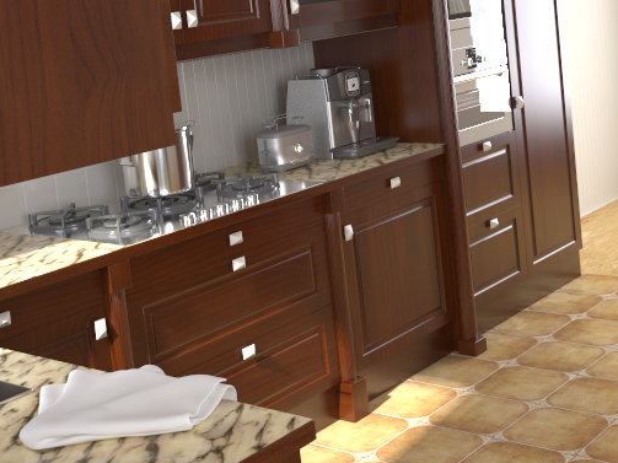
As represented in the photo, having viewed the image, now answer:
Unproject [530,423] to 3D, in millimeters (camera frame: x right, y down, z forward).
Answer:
(704, 604, 3519)

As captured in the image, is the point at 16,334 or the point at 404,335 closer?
the point at 16,334

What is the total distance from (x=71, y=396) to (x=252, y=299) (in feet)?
5.20

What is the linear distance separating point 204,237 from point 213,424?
1533 mm

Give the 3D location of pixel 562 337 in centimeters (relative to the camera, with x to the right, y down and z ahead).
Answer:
(98, 41, 424)

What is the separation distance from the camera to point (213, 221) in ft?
10.3

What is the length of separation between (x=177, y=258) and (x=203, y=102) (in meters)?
0.97

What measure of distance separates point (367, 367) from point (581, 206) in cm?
275

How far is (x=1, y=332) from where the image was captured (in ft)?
8.89

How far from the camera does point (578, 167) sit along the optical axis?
609cm

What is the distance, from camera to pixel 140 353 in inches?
120

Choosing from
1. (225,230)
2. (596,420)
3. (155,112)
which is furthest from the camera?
(596,420)

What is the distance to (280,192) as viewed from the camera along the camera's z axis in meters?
3.42

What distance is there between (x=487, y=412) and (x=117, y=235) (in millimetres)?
1384

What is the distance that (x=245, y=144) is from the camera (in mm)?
4093

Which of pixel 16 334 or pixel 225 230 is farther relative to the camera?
pixel 225 230

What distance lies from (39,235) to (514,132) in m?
2.09

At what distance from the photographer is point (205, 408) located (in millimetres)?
1717

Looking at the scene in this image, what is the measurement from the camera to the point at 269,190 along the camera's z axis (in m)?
3.47

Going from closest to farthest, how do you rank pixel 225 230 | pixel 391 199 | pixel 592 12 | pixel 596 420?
pixel 225 230, pixel 596 420, pixel 391 199, pixel 592 12

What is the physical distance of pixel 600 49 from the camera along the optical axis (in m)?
6.24

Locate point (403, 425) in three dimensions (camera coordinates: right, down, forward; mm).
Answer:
(310, 624, 3625)

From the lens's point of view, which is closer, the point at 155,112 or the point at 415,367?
the point at 155,112
